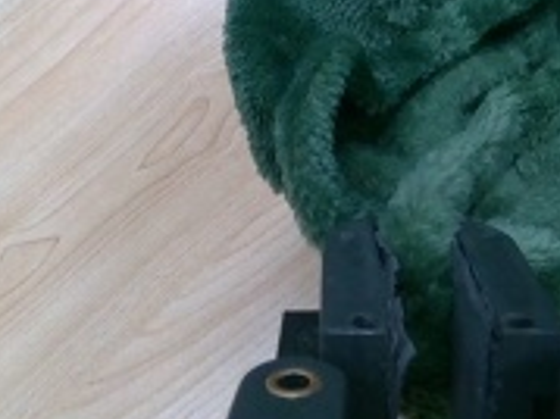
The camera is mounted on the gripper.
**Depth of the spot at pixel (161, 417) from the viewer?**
0.212m

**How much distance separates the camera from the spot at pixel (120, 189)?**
0.252m

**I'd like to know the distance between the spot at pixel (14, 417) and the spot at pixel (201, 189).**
0.096m

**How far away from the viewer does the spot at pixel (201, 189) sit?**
0.246m

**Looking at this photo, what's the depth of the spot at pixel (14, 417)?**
0.221m

